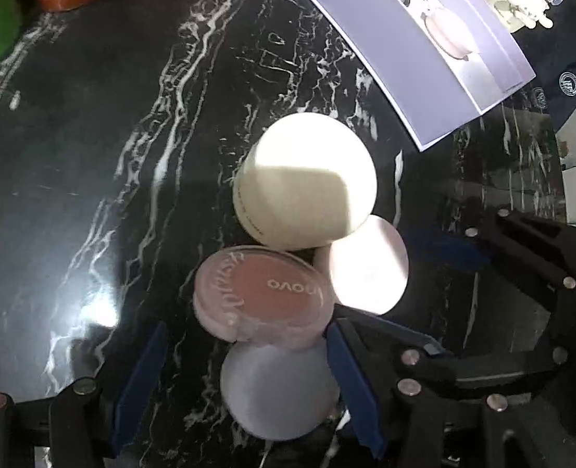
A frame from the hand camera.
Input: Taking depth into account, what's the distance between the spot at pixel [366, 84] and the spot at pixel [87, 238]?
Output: approx. 20.0 cm
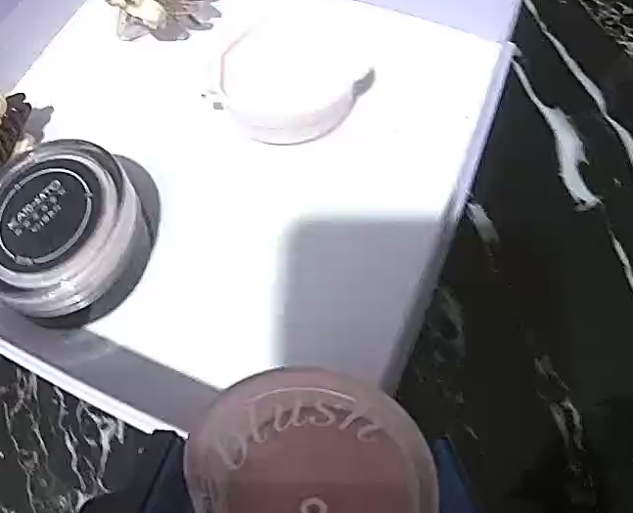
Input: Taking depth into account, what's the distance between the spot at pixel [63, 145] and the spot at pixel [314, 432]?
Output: approx. 15.7 cm
